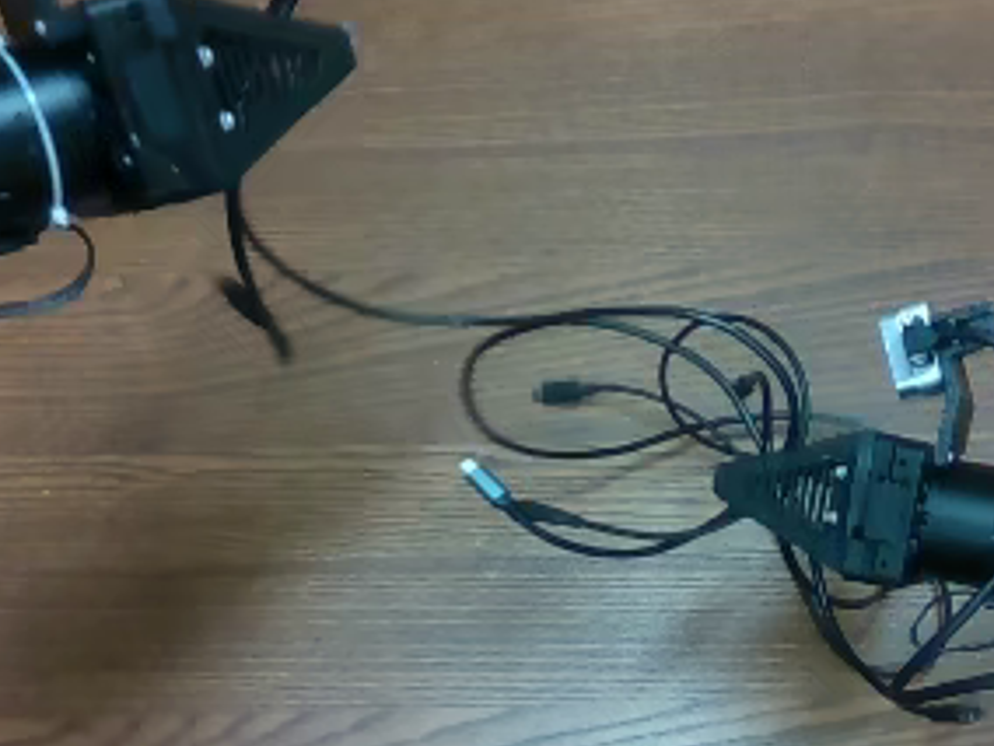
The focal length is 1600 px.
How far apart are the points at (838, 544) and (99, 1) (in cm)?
40.0
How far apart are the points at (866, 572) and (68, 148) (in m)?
0.38
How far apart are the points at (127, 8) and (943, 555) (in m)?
0.41
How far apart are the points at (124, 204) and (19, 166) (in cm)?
3.8
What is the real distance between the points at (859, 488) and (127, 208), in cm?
35.3
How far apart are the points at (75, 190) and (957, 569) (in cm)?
40.8
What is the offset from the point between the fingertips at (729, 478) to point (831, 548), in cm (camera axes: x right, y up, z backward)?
4.3, -3.2, 3.8
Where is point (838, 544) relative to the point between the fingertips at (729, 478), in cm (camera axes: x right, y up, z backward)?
4.6, -3.1, 4.1
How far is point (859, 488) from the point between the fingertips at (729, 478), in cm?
7.2
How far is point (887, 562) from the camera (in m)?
0.70
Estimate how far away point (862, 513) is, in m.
0.73
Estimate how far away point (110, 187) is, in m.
0.53
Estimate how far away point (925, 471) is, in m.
0.71
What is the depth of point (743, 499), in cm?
76.6
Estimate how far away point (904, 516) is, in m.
0.69
